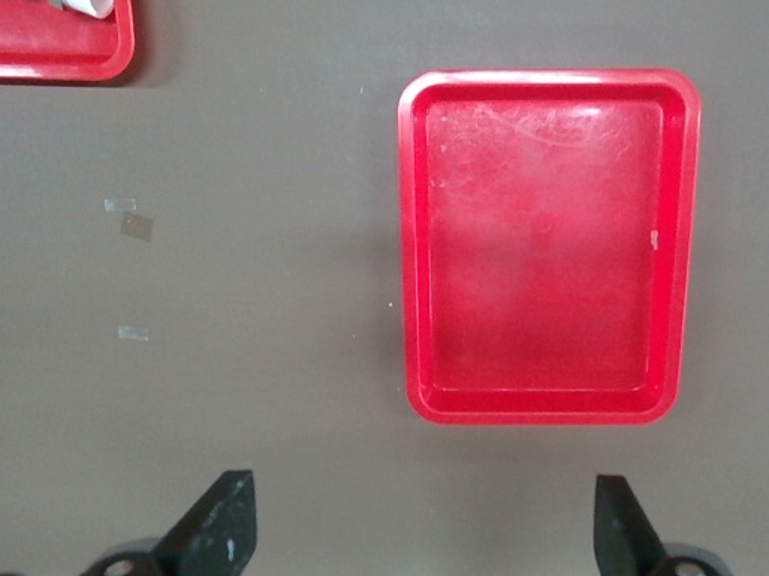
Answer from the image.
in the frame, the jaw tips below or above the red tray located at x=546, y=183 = below
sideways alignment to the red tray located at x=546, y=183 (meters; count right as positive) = 0.087
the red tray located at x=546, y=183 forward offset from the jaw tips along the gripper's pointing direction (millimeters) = 394
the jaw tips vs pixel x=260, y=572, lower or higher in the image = higher
